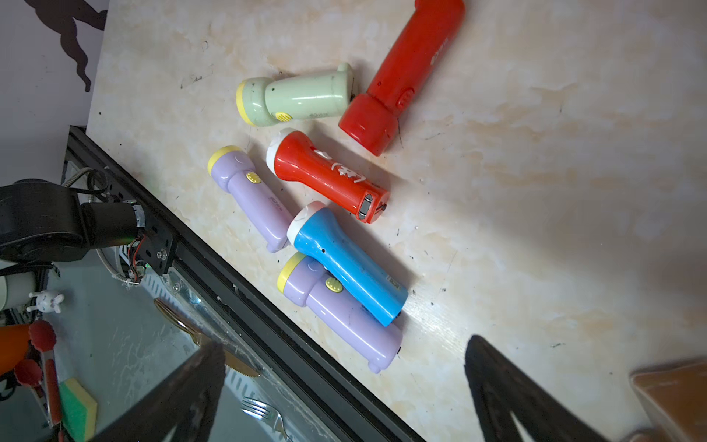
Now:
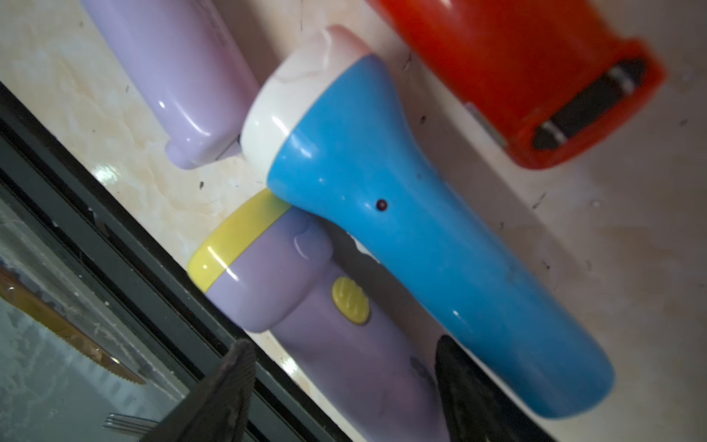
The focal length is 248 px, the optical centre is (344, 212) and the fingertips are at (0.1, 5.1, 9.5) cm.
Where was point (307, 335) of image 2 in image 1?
[318, 300]
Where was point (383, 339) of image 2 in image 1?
[347, 296]
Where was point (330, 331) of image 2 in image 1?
[327, 296]
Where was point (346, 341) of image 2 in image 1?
[333, 299]
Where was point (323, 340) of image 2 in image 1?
[324, 300]
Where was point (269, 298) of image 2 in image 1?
[302, 289]
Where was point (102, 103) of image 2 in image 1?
[240, 238]
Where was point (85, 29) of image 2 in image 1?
[235, 213]
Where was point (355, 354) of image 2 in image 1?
[337, 303]
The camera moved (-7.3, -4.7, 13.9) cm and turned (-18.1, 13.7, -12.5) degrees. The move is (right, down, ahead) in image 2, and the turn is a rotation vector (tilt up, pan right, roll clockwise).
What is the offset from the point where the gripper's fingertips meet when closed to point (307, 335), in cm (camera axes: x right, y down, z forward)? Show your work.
In image 1: (318, 300)
Lens distortion: small
With the camera's turn undone = (318, 300) rotated by (18.1, -13.7, 12.5) degrees = (248, 207)
Disparity in y = 207 - 335 = -128 px
Pixels from centre = 207 - 212 = -5 px
Depth = (focal length * move down - pixels from centre * move ahead) / disparity = (248 * (-4.7) - (-5) * 13.9) / (-128) = (-1165.6 - (-69.5)) / (-128) = -1096.1 / (-128) = 8.6 cm
Right of the camera ~ -1.3 cm
Down from the camera ~ 4.0 cm
Offset = (right, down, depth) - fingertips = (-1.3, 4.0, 8.6) - (0.1, 5.1, 9.5) = (-1.4, -1.1, -0.9) cm
Is that point where the fingertips would close? maybe
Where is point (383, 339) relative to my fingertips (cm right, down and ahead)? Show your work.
In image 1: (347, 296)
Lens distortion: small
With the camera's turn undone = (347, 296) rotated by (18.1, -13.7, 12.5) degrees = (278, 208)
Disparity in y = 208 - 339 = -131 px
Pixels from centre = 208 - 212 = -4 px
Depth = (focal length * move down - pixels from centre * move ahead) / disparity = (248 * (-4.7) - (-4) * 13.9) / (-131) = (-1165.6 - (-55.6)) / (-131) = -1110 / (-131) = 8.5 cm
Right of the camera ~ 1.3 cm
Down from the camera ~ 4.0 cm
Offset = (right, down, depth) - fingertips = (1.3, 4.0, 8.5) - (0.1, 5.1, 9.5) = (1.2, -1.1, -1.0) cm
Is that point where the fingertips would close? maybe
